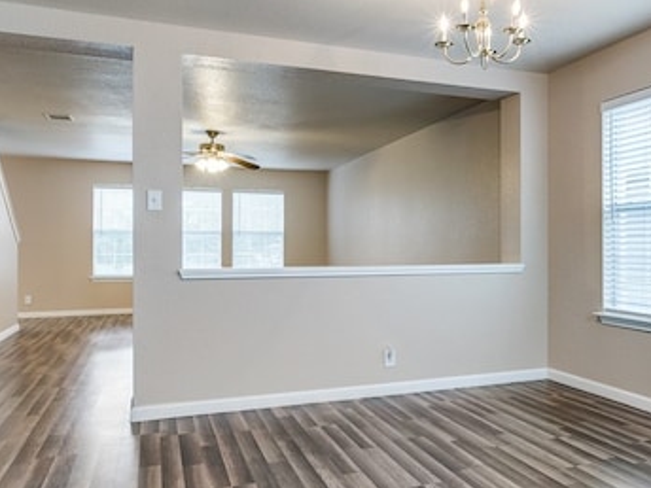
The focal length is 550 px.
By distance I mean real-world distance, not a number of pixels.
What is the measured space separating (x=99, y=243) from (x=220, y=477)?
7.52 m

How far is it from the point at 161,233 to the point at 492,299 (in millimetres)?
2515

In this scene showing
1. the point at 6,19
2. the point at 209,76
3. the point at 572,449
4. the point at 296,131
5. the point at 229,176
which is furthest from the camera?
the point at 229,176

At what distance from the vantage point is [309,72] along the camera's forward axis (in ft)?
13.2

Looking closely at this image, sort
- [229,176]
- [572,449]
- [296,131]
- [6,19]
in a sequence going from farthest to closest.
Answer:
[229,176] → [296,131] → [6,19] → [572,449]

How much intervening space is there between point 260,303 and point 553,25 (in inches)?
105

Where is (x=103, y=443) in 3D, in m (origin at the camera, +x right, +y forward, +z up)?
(-1.22, 3.27, -1.11)

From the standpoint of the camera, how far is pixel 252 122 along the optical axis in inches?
254

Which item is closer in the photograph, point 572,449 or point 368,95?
point 572,449

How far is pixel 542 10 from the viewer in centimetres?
314

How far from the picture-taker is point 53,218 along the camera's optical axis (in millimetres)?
9262

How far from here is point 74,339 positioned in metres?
6.98

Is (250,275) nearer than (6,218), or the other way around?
(250,275)

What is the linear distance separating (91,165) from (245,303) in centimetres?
662

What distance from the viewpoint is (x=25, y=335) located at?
24.0ft

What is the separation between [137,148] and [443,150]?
3.62 metres

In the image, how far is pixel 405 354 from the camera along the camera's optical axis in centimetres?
415

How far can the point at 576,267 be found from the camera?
13.4 ft

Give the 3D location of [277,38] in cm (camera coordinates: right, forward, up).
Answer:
(-31, 383, 141)

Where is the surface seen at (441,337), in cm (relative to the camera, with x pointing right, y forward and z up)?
(92, 422, -73)

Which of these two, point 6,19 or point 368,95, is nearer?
point 6,19

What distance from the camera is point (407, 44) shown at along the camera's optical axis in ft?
12.5

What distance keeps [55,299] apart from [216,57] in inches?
269
